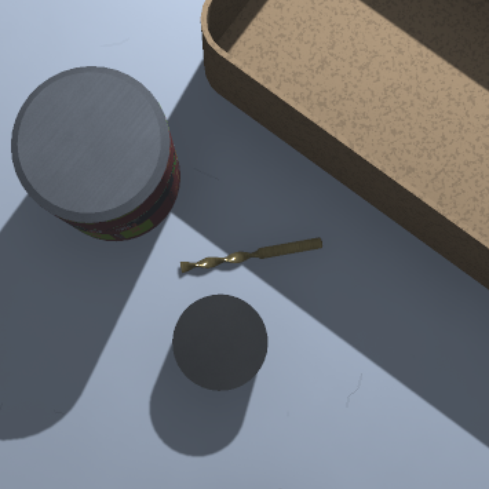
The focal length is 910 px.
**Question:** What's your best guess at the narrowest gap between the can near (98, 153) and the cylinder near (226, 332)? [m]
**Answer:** 0.049

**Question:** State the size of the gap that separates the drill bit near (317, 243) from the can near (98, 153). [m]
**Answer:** 0.024

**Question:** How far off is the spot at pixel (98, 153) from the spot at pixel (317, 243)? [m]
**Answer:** 0.155

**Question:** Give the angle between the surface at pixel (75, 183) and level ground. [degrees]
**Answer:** 0

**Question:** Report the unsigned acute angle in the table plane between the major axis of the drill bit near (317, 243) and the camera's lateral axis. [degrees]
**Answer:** 10

